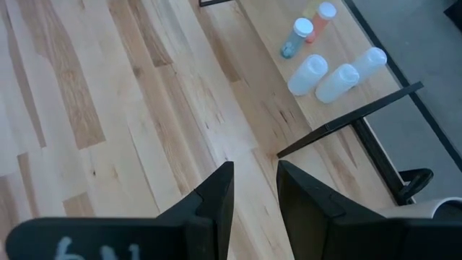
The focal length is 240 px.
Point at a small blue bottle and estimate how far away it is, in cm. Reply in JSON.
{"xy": [302, 31], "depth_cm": 31.9}
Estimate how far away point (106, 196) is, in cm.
39.6
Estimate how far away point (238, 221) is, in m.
0.43
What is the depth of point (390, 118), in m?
1.59
